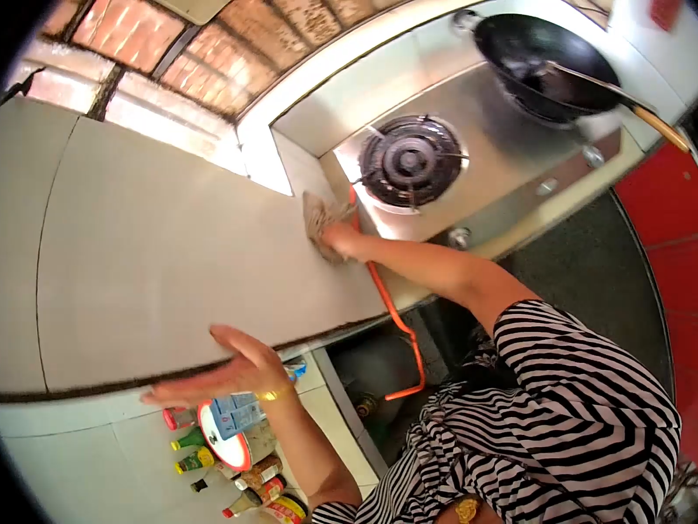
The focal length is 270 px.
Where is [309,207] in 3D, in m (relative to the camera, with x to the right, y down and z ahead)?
(-0.082, -0.113, 0.543)

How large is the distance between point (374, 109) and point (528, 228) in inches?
21.75

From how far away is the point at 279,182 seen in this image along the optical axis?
23.65 inches

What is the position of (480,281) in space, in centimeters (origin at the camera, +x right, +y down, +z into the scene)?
(15.0, 2.2, 28.0)

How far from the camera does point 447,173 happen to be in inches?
20.53

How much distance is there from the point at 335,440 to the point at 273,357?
39.7cm

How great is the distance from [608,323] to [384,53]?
1.608 metres

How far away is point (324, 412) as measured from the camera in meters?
0.527

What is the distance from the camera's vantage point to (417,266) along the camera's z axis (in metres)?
0.360

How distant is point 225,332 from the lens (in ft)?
0.749

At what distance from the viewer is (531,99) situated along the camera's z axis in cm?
39.2

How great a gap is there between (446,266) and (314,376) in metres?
0.400

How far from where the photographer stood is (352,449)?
19.56 inches

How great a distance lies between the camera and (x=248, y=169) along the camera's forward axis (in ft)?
1.989

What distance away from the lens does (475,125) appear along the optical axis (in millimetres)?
647

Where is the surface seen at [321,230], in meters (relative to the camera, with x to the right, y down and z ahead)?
(-0.052, -0.058, 0.494)
